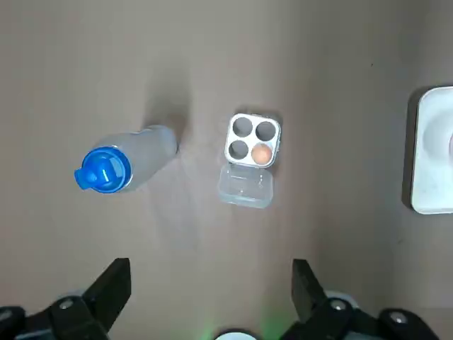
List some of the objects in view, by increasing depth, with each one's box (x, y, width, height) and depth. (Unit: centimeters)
1. clear bottle with blue cap: [74, 125, 104, 68]; 36.5 cm
2. brown egg: [251, 144, 22, 21]; 54.7 cm
3. egg carton: [224, 113, 57, 55]; 56.9 cm
4. white tray: [411, 86, 42, 129]; 58.8 cm

